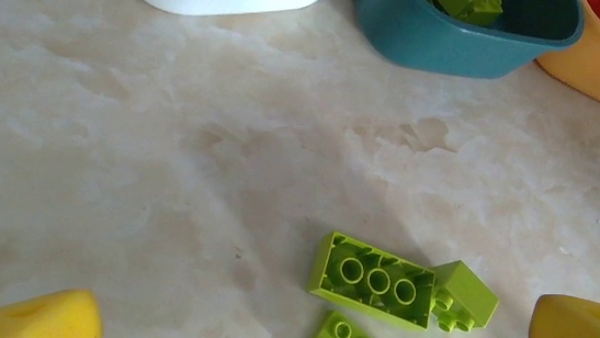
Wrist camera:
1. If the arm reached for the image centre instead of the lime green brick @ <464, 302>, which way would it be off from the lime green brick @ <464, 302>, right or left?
left
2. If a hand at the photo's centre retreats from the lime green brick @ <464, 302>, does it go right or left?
left
